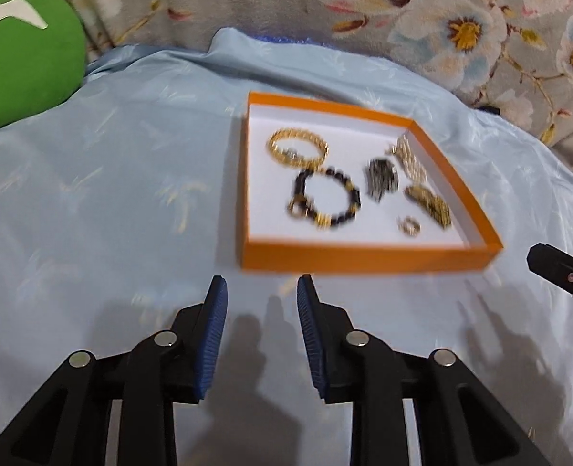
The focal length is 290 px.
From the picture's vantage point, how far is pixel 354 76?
1.161ft

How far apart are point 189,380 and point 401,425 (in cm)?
5.2

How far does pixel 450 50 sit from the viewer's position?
36.0 centimetres

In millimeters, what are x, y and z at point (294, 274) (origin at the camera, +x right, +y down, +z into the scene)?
(5, 25, 178)

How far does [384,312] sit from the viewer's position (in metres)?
0.171

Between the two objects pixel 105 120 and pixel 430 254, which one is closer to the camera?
pixel 430 254

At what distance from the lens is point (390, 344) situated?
0.156 m

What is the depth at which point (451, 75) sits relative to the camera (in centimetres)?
40.2

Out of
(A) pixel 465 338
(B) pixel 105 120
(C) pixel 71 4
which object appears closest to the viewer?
(A) pixel 465 338

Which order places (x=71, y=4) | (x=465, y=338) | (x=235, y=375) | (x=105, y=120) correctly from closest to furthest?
(x=235, y=375) < (x=465, y=338) < (x=105, y=120) < (x=71, y=4)

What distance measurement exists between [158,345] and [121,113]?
270 mm

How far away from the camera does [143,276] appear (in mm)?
154

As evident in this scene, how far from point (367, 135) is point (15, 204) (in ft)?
1.200

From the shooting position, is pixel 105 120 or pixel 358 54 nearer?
pixel 105 120

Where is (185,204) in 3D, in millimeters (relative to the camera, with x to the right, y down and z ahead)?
(-72, -20, 200)

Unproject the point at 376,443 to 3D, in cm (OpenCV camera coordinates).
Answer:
(1.9, 4.3, 4.7)

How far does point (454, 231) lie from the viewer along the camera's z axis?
240 mm

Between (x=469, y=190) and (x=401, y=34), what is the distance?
0.963 ft

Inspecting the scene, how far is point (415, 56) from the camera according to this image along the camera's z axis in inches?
15.17

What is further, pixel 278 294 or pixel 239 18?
pixel 239 18

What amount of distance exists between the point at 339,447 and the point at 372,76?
16.37 inches

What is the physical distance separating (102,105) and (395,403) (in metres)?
0.347

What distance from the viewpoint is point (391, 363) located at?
0.070 meters
